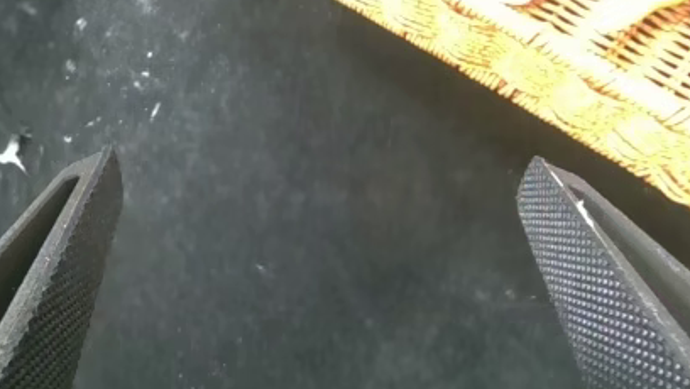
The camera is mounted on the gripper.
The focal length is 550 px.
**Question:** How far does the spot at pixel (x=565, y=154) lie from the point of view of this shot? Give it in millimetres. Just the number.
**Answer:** 270

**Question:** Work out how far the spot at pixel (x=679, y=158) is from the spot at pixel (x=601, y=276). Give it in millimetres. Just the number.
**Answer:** 165

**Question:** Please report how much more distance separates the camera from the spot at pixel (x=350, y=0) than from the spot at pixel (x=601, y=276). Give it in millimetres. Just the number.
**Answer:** 203

